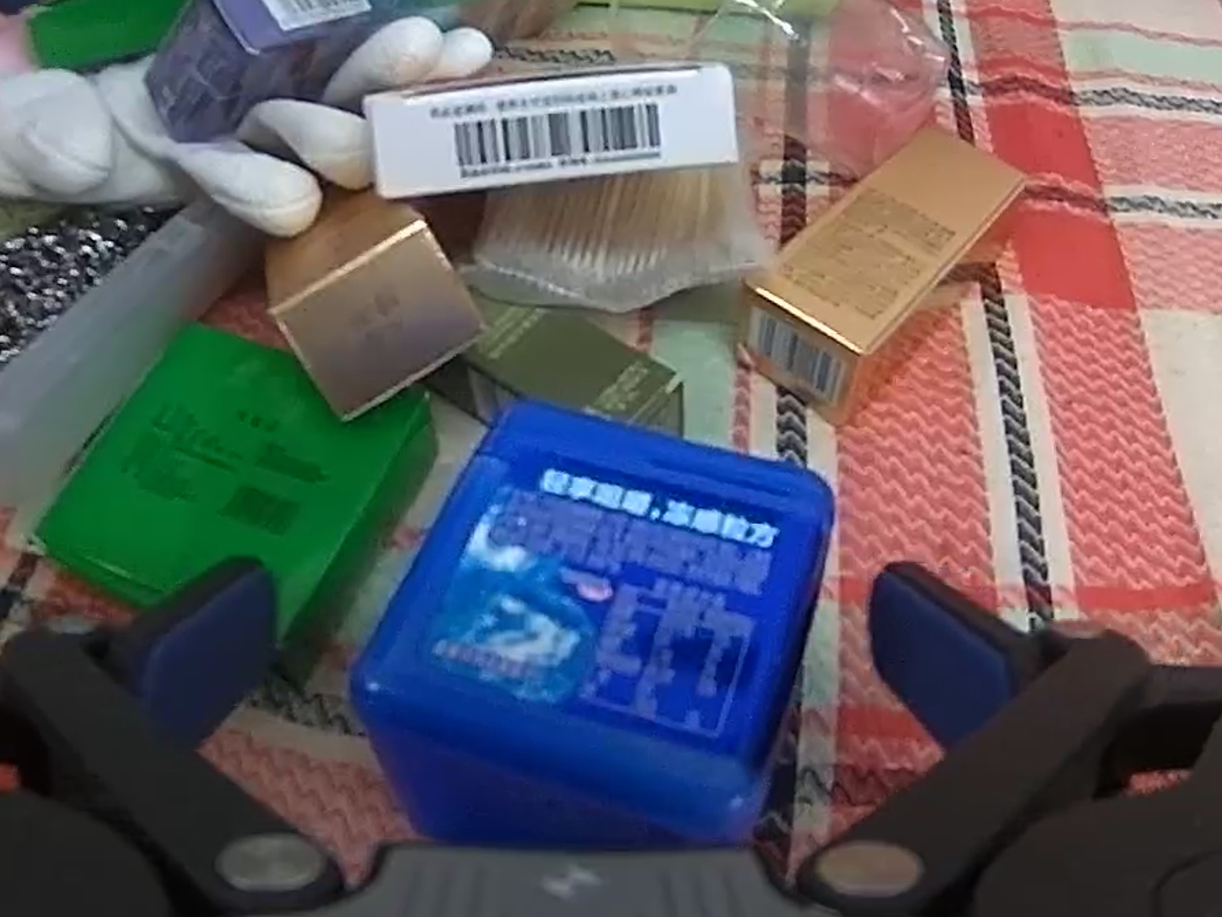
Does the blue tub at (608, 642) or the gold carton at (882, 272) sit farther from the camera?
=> The gold carton.
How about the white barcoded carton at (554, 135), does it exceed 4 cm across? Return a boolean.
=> False
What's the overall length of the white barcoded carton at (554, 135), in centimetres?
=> 6.6 cm.
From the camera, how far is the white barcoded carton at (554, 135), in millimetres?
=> 180 mm.
